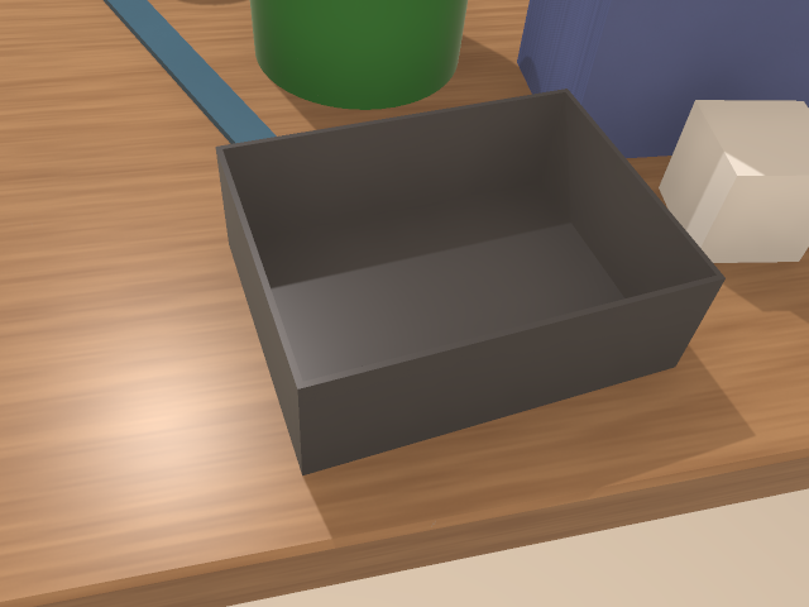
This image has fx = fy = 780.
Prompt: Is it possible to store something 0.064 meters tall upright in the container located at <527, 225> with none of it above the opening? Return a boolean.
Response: false

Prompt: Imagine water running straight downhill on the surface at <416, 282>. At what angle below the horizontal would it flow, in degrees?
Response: 0

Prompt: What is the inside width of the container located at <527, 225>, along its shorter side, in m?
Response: 0.093

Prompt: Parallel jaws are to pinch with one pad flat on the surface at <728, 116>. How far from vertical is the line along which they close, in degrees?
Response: 0

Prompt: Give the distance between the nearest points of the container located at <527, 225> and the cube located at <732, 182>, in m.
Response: 0.034

